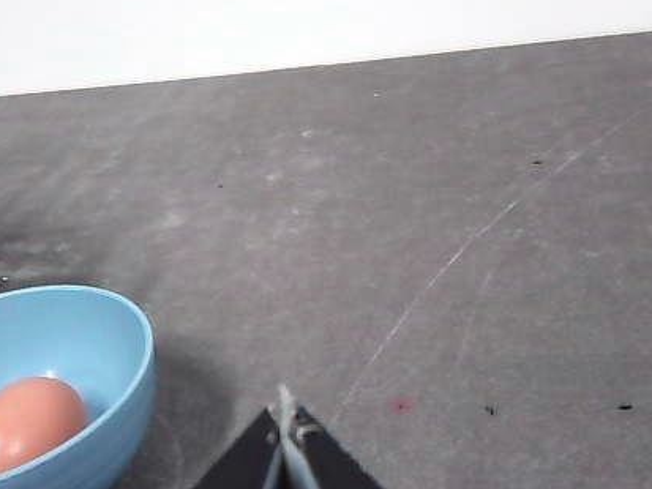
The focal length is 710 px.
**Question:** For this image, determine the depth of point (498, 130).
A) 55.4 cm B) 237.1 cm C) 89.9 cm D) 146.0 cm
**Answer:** A)

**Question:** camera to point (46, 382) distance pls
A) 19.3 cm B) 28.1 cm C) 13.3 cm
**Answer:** B)

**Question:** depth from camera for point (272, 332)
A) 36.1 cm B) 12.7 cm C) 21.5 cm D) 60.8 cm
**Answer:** A)

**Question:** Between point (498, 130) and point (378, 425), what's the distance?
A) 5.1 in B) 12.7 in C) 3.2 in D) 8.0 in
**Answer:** B)

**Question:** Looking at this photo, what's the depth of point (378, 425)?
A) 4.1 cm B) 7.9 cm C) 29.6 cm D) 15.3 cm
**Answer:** C)

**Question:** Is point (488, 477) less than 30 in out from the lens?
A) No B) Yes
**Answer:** B)

